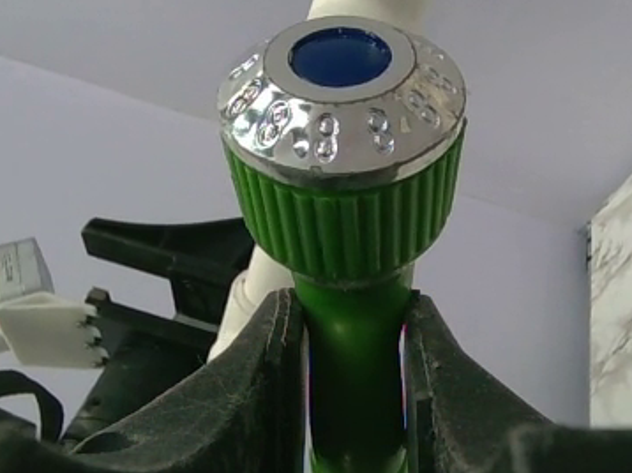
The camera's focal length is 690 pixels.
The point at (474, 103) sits 79.7 centimetres from the camera.
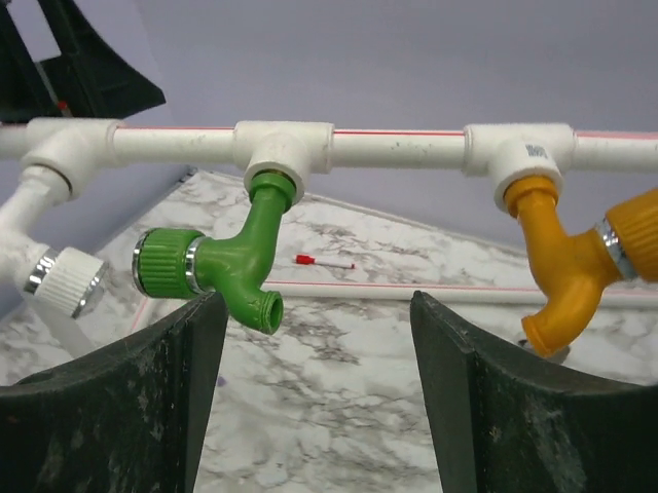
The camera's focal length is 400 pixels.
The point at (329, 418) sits 51.6 centimetres from the camera.
